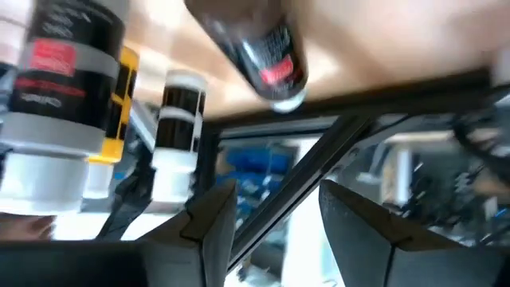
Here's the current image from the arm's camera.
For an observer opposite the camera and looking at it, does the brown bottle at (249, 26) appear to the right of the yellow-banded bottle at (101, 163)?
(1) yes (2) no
(2)
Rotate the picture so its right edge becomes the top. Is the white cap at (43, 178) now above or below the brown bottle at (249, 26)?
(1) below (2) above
(1)
